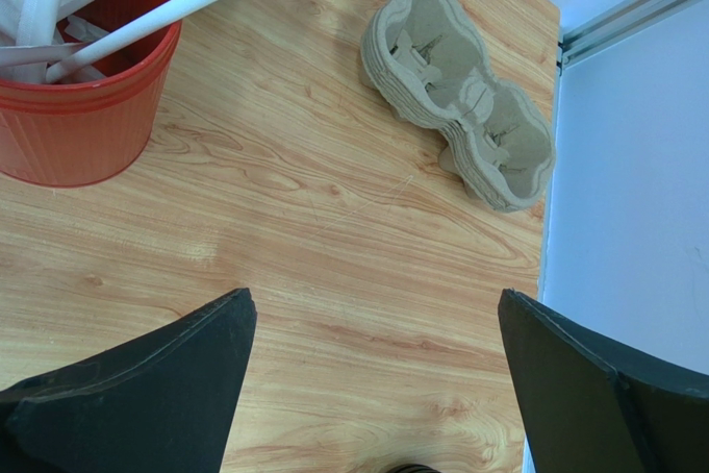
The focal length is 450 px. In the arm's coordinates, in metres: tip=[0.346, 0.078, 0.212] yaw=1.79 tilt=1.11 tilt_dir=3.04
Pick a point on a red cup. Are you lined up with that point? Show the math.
Red cup: pixel (59, 134)
Going straight down, the gripper lands at: (228, 306)
Gap right in the image ≈ -0.098 m
Gap up in the image ≈ 0.069 m
Image right, in the arm's axes = (cos(yaw), sin(yaw)) = (cos(1.79), sin(1.79)) = (-0.217, 0.976)
Image up, in the arm's axes = (-sin(yaw), cos(yaw)) = (-0.976, -0.217)
Move = gap right × image right + gap up × image up = -0.098 × (-0.217, 0.976) + 0.069 × (-0.976, -0.217) = (-0.046, -0.111) m
New position = tip + move = (0.346, 0.078) + (-0.046, -0.111) = (0.300, -0.033) m
Distance to move = √((-0.046)² + (-0.111)²) = 0.120 m
Lined up (within 0.02 m)? 0.120 ≥ 0.02, so no
